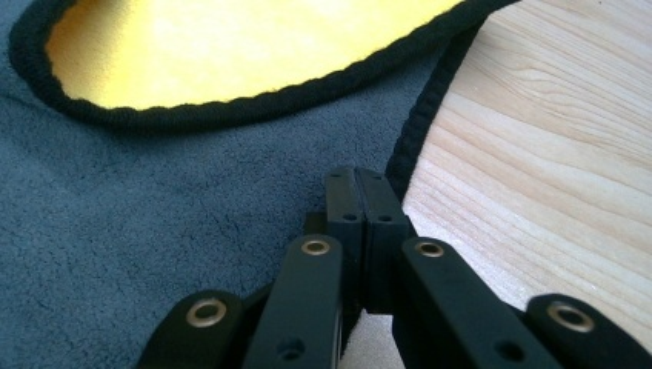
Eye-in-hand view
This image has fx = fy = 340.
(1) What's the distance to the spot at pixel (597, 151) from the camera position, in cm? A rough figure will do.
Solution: 15 cm.
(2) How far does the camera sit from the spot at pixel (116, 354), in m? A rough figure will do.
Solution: 0.07 m.
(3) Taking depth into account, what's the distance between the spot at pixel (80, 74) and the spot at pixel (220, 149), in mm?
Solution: 56 mm.
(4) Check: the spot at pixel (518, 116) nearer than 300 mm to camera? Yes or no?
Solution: Yes.
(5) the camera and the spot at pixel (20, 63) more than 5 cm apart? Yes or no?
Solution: Yes.
